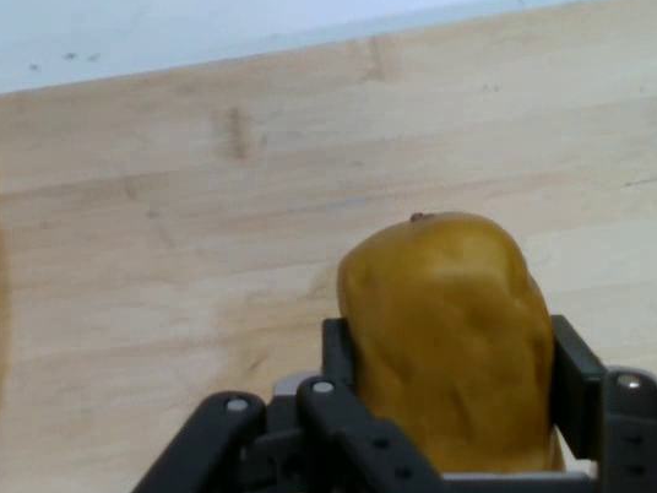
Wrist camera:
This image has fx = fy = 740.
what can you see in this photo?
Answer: a lumpy mustard-brown object in a black gripper, over a pale wooden surface with a whitish area beyond it.
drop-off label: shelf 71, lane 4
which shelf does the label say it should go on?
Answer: it should go on shelf 71.
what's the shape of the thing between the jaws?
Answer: rounded and lumpy
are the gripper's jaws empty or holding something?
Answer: holding something
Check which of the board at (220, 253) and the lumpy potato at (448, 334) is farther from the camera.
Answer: the board
